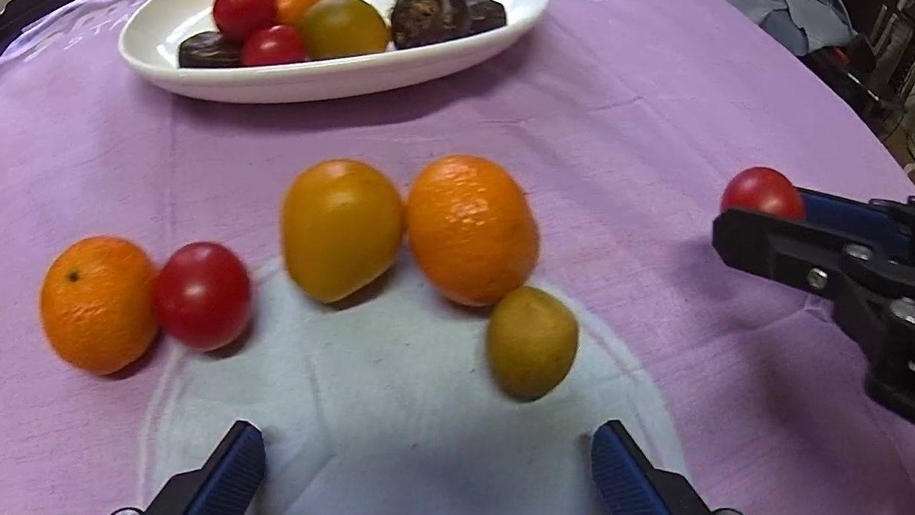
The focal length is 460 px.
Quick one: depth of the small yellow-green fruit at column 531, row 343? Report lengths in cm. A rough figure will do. I'd say 11 centimeters.
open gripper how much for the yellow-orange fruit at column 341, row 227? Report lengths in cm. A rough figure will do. roughly 4 centimeters
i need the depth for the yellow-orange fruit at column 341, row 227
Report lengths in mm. It's roughly 118 millimeters from the lens.
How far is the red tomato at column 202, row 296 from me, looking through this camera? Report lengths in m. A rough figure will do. 0.11 meters or so.
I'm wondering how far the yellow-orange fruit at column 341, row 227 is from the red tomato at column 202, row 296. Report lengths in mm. Around 43 millimeters.
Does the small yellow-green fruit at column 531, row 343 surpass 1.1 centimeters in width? Yes
